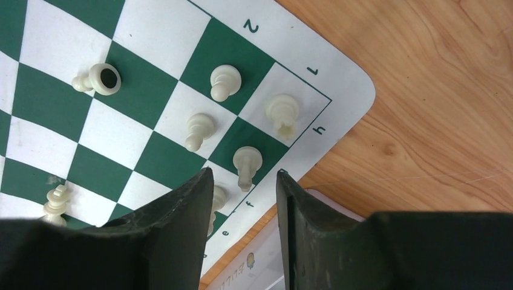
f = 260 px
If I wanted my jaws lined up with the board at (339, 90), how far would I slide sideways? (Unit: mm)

51 mm to the right.

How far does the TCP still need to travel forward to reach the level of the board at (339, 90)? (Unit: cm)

2.8 cm.

